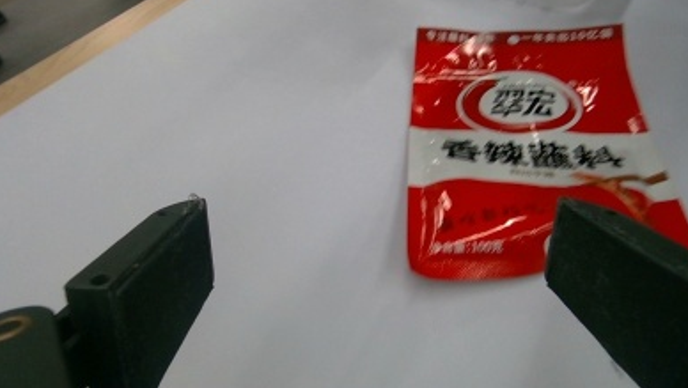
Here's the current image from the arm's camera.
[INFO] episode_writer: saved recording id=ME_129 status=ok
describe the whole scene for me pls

The view looks over a white surface with a wood-coloured edge at the top left. A red and white packet printed with Chinese characters lies flat on the right side. Two dark gripper fingers come in at the lower left and lower right, with the right one overlapping part of the packet.

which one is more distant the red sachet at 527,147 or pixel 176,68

Pixel 176,68

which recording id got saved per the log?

The saved recording id is ME_129.

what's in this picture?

A red and white packet with Chinese writing lies on a white surface, with two black gripper fingers reaching in from the bottom corners.

